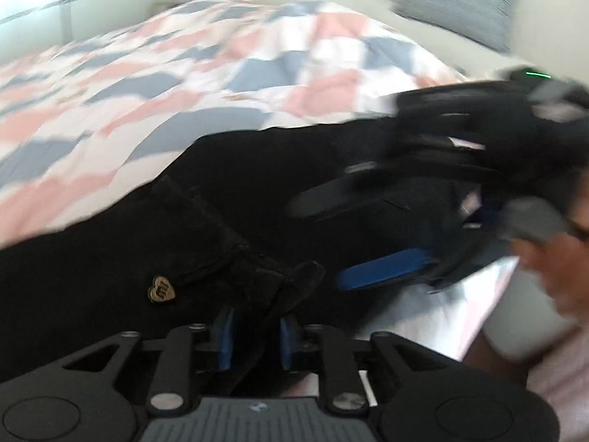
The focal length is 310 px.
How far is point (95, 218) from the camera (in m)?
0.21
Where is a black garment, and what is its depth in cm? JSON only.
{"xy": [77, 272], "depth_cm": 17.8}
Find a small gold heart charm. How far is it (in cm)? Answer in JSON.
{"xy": [161, 290], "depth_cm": 17.3}
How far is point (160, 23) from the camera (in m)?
0.84
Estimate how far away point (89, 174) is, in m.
0.30
